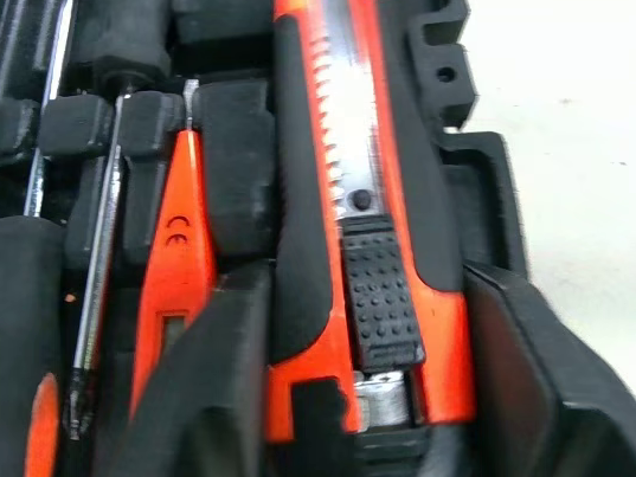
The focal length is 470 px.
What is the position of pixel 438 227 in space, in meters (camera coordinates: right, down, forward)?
(0.025, -0.002, 0.095)

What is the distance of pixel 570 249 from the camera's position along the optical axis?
0.117 metres

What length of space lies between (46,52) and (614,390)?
6.40 inches

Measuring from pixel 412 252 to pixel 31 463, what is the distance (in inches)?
3.33

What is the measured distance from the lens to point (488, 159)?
0.107 metres

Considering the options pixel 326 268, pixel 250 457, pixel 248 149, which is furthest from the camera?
pixel 248 149

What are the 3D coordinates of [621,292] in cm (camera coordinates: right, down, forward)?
(7.4, 1.3, 11.2)

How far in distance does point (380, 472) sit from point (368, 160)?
0.205 ft

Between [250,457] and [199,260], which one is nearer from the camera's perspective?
[250,457]

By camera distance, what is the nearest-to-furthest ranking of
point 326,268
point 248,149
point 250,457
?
point 250,457
point 326,268
point 248,149

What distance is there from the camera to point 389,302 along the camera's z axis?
0.288 ft

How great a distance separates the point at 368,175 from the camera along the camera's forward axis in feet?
0.335

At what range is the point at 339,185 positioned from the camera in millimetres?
102

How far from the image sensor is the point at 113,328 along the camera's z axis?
0.351 feet

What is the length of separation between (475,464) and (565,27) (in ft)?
0.444

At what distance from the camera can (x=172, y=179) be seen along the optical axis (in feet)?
0.375

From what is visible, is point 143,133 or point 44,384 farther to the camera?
point 143,133

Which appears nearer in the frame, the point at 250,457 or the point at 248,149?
the point at 250,457

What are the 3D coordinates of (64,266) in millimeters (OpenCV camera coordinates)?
(-59, 7, 109)

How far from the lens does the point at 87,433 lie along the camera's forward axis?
0.097 meters

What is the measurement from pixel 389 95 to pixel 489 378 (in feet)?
0.216

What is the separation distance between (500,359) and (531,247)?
52 mm

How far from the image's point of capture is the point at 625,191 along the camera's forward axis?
12.2 cm
